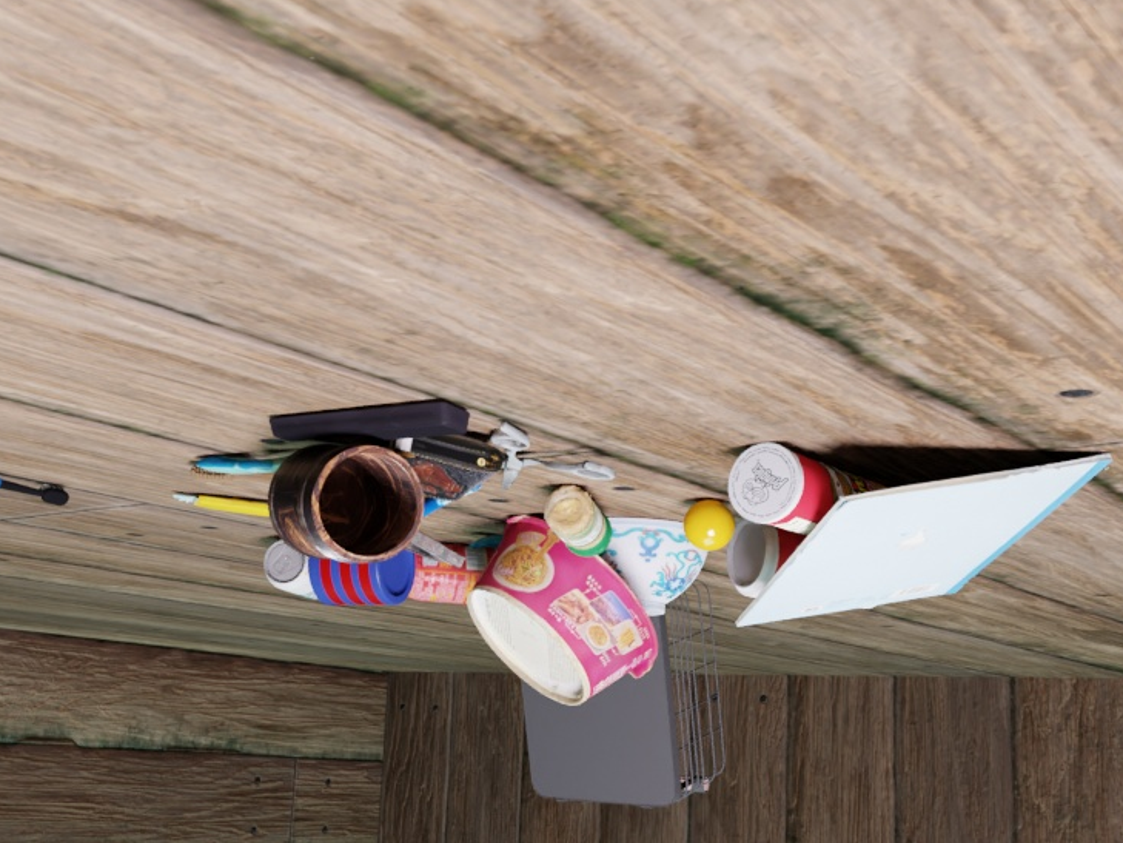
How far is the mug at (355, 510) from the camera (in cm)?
93.8
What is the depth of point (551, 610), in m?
1.205
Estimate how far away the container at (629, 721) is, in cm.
142.7
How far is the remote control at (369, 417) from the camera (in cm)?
88.5
